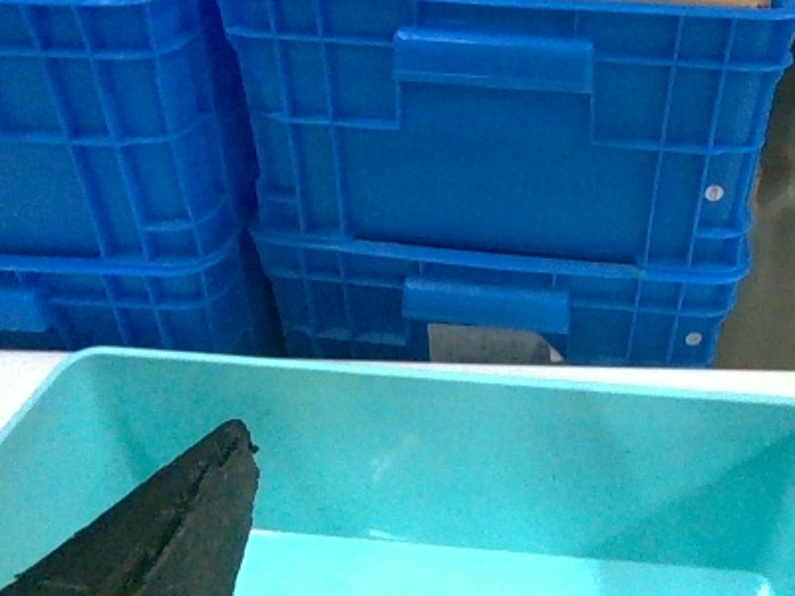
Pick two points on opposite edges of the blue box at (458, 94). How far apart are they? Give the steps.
Actual span ≈ 29.2 cm
Endpoints: (250, 106), (778, 77)
Span in pixels = sqrt((778 - 250)^2 + (106 - 77)^2) = 529 px
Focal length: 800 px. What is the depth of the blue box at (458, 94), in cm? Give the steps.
Depth = focal length * actual span / span in pixels = 800 * 29.2 / 529 = 44.2 cm
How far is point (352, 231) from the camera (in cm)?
49.3
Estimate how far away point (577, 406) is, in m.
0.319
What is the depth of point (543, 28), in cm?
40.9
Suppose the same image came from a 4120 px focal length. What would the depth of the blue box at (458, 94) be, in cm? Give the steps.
Depth = focal length * actual span / span in pixels = 4120 * 29.2 / 529 = 227.4 cm
